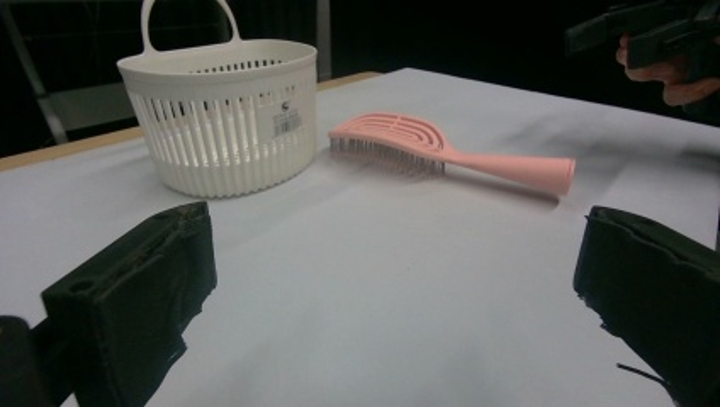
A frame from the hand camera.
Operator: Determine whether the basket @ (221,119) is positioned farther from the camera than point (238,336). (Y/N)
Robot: Y.
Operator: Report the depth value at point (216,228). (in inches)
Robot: Close to 10.6 inches.
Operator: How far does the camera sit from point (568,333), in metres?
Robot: Approximately 0.195 metres.
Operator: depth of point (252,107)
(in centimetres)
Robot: About 27.0 centimetres.
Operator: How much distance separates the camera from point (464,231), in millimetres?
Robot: I'd estimate 271 millimetres.
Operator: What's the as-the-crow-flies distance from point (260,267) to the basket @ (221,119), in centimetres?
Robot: Best guess: 11.2 centimetres.
